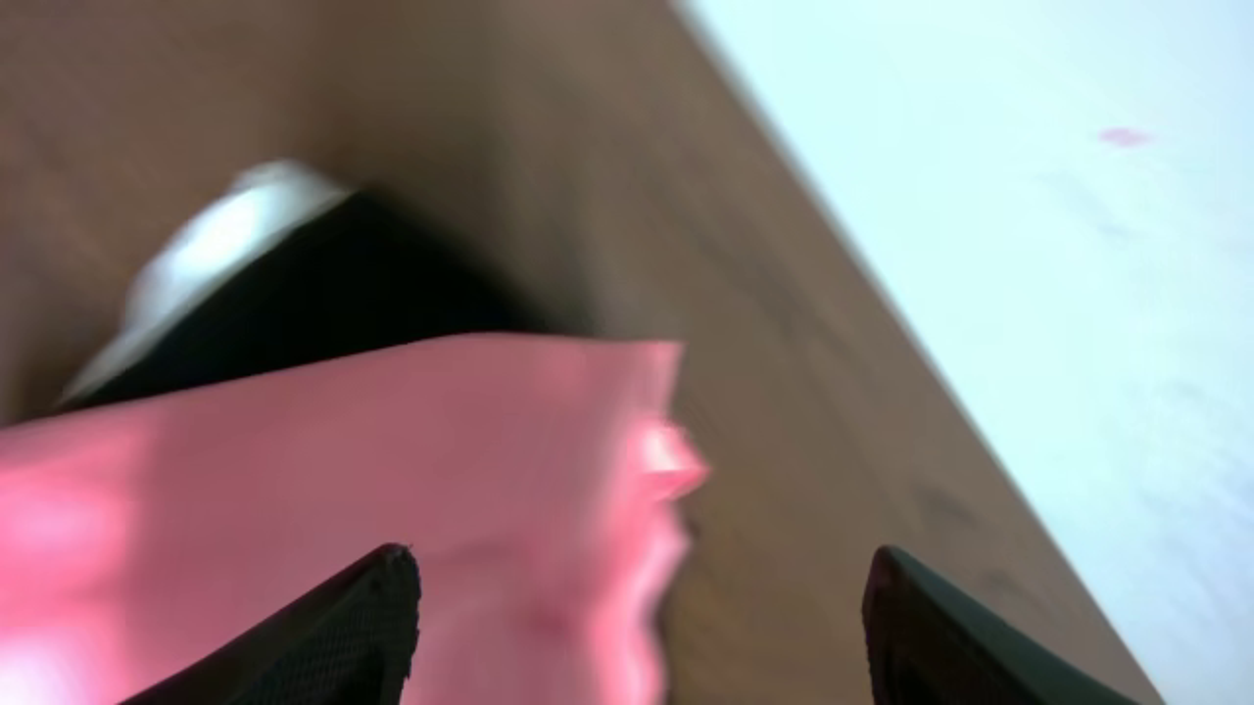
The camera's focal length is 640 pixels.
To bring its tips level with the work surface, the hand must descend 176 millimetres.
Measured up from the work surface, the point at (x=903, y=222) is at 44 millimetres.
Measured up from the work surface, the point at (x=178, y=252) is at 0 millimetres.
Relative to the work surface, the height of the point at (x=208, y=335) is 29 millimetres.
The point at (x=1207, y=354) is 158 millimetres above the work surface.
